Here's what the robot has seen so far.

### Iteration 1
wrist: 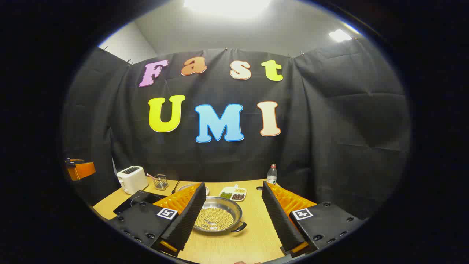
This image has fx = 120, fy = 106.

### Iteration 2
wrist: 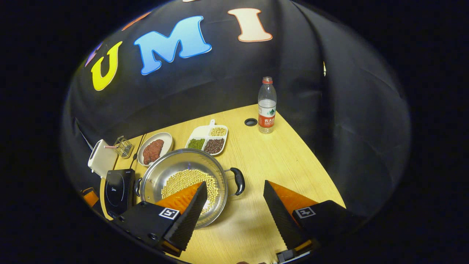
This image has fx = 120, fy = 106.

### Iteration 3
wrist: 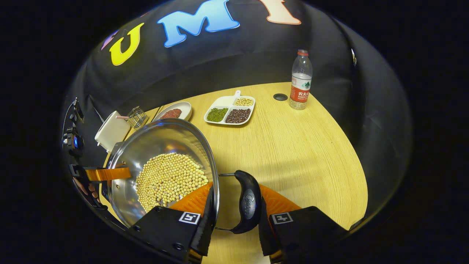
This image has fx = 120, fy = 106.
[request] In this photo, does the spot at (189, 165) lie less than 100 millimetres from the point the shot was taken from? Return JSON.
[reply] {"answer": false}
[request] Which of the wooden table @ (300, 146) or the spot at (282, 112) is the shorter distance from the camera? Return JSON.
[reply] {"answer": "wooden table @ (300, 146)"}
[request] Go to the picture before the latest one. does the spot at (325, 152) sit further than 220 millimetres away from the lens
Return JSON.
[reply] {"answer": true}
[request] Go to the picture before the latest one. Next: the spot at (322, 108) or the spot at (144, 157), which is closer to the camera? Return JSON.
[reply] {"answer": "spot at (144, 157)"}
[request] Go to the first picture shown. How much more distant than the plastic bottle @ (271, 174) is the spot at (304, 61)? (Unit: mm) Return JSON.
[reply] {"answer_mm": 176}
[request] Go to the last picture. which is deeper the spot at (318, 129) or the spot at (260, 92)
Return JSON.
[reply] {"answer": "spot at (260, 92)"}
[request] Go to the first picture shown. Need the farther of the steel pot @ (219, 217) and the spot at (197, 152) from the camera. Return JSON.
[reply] {"answer": "spot at (197, 152)"}
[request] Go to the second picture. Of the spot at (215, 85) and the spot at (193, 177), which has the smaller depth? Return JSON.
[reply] {"answer": "spot at (193, 177)"}
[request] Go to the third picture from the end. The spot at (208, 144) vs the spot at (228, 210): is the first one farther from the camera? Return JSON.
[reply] {"answer": true}
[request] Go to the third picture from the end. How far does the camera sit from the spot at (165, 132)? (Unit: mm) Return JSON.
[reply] {"answer_mm": 788}
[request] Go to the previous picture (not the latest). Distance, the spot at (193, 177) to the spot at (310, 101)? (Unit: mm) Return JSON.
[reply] {"answer_mm": 741}
